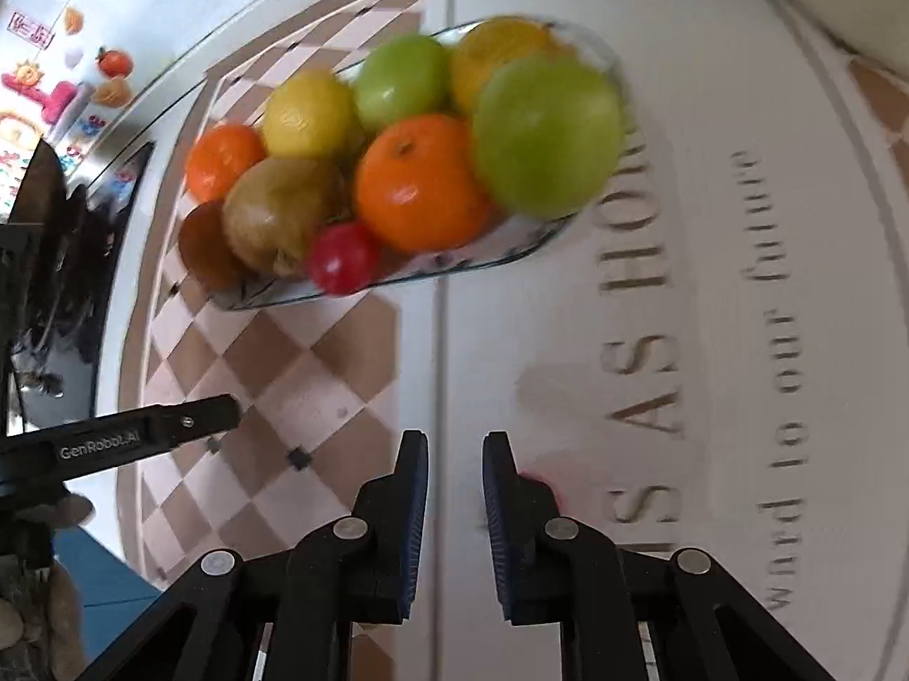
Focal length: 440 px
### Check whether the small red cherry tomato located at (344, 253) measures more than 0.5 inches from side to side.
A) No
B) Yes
B)

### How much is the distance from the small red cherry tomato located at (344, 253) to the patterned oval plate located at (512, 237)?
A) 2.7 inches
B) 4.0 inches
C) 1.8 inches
A)

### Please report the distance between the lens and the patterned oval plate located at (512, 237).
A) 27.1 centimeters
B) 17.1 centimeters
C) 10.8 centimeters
B)

